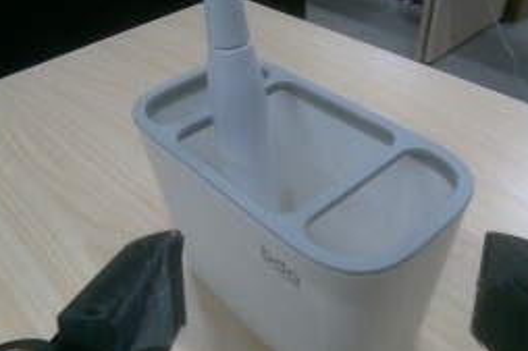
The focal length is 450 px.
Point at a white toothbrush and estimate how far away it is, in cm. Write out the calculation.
Position in the image: (238, 94)
Edges: (211, 98), (265, 90)
Size in pixels = sqrt((265 - 211)^2 + (98 - 90)^2) = 55 px
Actual size: about 2.1 cm
Depth = focal length * actual size / size in pixels = 450 * 2.1 / 55 = 17.2 cm
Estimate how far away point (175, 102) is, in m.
0.221
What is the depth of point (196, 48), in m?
0.480
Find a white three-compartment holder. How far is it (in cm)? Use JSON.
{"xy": [306, 281], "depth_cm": 15.5}
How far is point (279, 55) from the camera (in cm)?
46.6
